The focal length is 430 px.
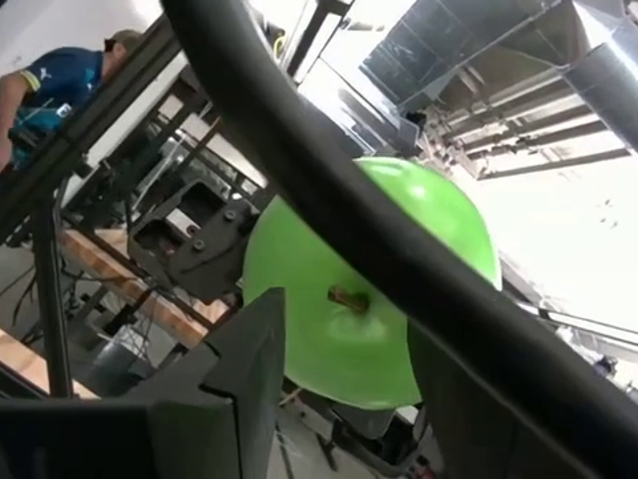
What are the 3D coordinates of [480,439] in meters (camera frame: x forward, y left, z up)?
(0.074, -0.028, -0.034)

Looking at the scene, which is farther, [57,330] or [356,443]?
[57,330]

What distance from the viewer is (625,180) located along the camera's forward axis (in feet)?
9.398

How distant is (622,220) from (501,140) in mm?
1023

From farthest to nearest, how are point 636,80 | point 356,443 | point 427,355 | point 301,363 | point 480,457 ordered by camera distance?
point 636,80 > point 356,443 > point 301,363 > point 427,355 > point 480,457

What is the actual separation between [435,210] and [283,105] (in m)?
0.095

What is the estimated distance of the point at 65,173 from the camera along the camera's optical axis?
19.86 inches

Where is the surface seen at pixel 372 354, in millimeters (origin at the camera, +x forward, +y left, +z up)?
(126, -16, -33)

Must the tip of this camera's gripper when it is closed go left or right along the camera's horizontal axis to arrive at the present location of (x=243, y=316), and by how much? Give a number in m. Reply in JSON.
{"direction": "left", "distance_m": 0.025}

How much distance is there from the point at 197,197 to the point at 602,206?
359.7 centimetres

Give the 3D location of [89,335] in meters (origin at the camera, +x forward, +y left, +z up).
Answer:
(2.464, 1.319, -0.554)

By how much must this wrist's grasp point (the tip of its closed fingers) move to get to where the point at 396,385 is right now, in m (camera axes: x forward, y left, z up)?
(0.018, -0.013, -0.025)

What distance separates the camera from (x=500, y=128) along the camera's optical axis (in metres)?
3.306

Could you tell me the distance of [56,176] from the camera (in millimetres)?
499

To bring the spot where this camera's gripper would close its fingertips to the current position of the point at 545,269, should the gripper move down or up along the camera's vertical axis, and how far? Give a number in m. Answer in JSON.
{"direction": "down", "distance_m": 0.257}

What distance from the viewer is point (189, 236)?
0.731ft

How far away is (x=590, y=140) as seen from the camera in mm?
2919

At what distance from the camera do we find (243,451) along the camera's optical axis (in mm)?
64

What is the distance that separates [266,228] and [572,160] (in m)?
3.525

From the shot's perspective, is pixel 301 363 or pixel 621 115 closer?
pixel 301 363

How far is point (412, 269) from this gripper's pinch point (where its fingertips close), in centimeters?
6.6

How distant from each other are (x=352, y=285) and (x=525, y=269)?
4.490 metres

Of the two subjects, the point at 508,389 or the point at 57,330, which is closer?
the point at 508,389

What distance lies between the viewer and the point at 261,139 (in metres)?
0.046

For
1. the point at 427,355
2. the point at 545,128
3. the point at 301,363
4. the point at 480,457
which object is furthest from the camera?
the point at 545,128

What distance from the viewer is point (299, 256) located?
0.133 metres

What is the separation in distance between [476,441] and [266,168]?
61mm
